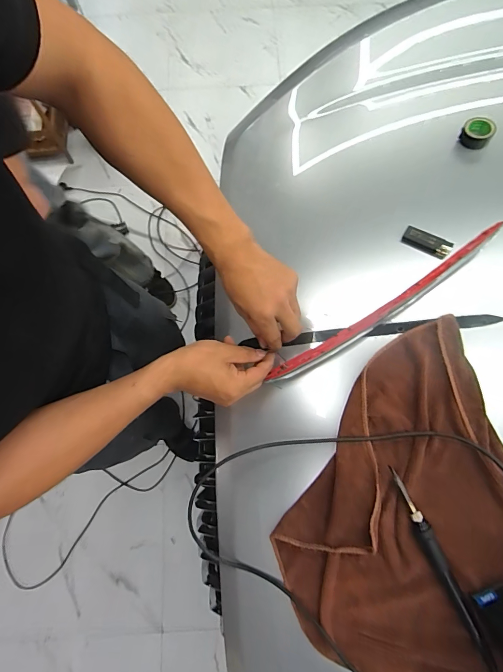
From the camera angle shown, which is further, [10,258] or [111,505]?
[111,505]

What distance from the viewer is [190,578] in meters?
1.259

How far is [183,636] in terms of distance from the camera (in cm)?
121.6

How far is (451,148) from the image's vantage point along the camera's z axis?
5.093ft

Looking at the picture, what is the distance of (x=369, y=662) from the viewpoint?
0.404 m

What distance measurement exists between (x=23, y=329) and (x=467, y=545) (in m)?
0.536

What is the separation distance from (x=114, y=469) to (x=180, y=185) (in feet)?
4.072

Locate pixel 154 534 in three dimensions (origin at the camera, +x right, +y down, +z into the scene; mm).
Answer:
(-362, 739, 1305)

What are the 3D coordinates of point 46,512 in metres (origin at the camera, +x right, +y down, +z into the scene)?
(-0.753, 0.645, 1.278)

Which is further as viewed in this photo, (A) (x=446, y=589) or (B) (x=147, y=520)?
(B) (x=147, y=520)

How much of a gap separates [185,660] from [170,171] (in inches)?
59.36

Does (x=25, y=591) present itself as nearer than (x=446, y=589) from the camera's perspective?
No

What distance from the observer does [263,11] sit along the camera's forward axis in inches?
80.76

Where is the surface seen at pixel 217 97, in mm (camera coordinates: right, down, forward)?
(-191, -1334, 1974)

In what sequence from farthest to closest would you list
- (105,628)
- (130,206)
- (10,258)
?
(130,206)
(105,628)
(10,258)

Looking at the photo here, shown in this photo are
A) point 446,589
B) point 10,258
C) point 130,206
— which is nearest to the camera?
point 10,258

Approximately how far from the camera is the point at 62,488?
129.7 cm

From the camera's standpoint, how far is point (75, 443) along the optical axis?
1.228 ft

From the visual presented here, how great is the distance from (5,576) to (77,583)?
0.259 meters

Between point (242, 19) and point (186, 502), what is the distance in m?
2.543

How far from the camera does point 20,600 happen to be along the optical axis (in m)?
1.230

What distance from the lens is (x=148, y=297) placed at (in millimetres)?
743

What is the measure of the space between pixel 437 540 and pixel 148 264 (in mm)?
1329
